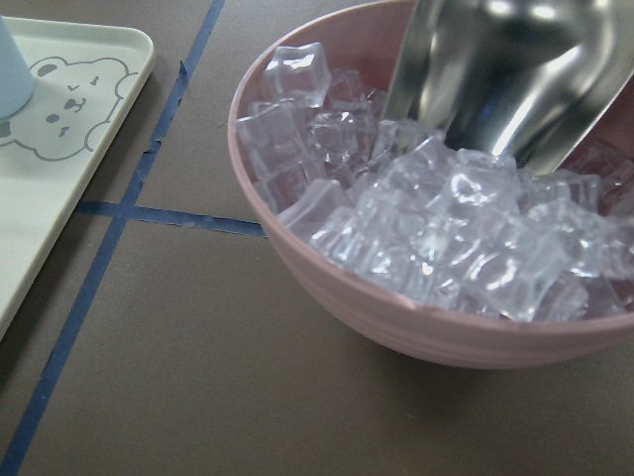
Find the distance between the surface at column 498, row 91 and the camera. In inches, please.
8.6
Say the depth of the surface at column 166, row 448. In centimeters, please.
22.1
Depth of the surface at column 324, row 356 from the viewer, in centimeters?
23.9
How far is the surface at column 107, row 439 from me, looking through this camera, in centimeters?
22.4
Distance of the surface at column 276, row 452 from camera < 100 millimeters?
nope
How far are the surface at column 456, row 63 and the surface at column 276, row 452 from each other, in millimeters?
204
